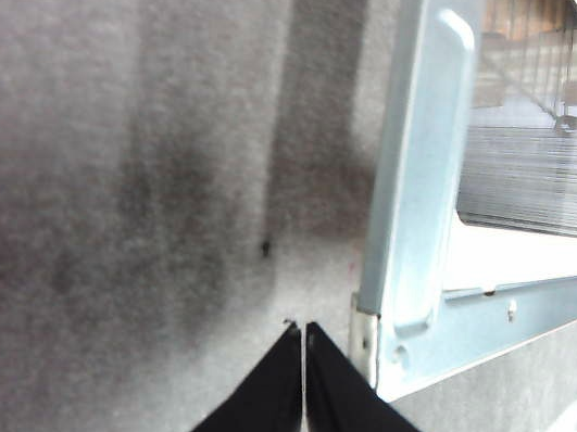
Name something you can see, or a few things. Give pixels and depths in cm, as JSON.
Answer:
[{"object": "dark grey counter", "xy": [111, 175], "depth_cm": 10.4}]

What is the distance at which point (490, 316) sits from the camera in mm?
156

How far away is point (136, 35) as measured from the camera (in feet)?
0.338

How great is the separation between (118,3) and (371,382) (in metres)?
0.095

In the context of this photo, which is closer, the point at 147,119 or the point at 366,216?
the point at 147,119

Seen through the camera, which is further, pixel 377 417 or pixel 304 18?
pixel 304 18

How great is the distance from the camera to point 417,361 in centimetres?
12.2

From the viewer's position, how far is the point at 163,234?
11.5 centimetres

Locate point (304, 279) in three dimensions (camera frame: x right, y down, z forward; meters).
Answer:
(0.005, 0.020, 0.154)

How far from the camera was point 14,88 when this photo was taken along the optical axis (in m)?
0.089

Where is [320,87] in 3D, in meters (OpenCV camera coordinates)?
(0.009, -0.037, 0.143)

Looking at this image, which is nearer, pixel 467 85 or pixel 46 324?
pixel 46 324

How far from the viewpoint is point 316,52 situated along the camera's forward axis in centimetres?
14.0

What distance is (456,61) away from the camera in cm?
11.8

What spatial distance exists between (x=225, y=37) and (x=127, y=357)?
78 millimetres

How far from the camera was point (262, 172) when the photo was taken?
0.440 ft

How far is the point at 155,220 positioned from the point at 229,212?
0.021 metres

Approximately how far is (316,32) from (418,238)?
6.6 cm
